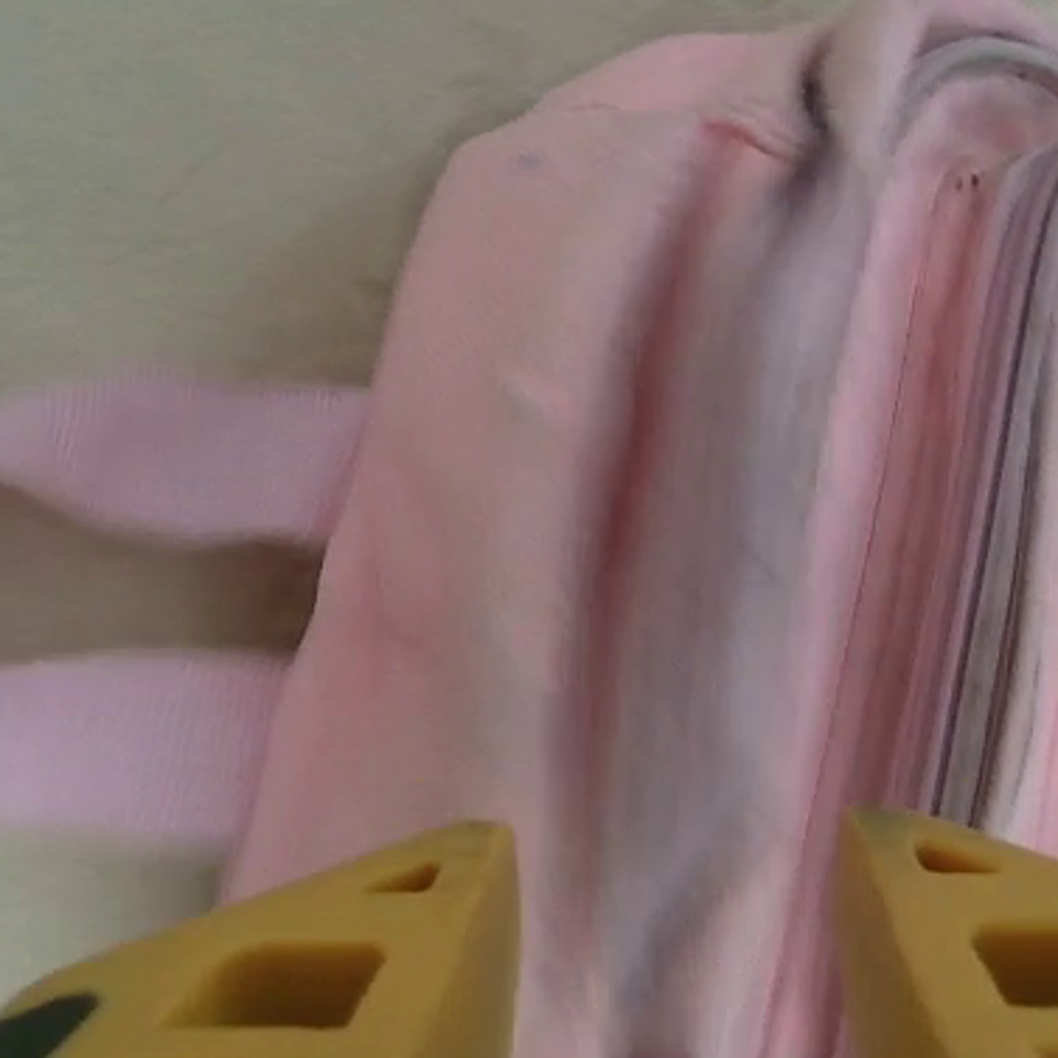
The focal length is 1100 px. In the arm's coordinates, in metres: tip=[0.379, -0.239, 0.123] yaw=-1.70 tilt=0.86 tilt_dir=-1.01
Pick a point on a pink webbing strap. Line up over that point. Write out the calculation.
Pink webbing strap: pixel (119, 742)
Spot straight below the gripper: (307, 733)
Error right in the picture ≈ -0.016 m
Error up in the picture ≈ -0.003 m
Picture right, in the arm's axes = (cos(yaw), sin(yaw)) = (cos(-1.70), sin(-1.70)) = (-0.129, -0.992)
Picture up, in the arm's axes = (-sin(yaw), cos(yaw)) = (0.992, -0.129)
Move = error right × picture right + error up × picture up = -0.016 × (-0.129, -0.992) + (-0.003) × (0.992, -0.129) = (-0.001, 0.016) m
New position = tip + move = (0.379, -0.239) + (-0.001, 0.016) = (0.378, -0.223) m
Distance to move = √((-0.001)² + 0.016²) = 0.016 m
Lined up before the move (within 0.02 m)? 0.016 < 0.02, so yes
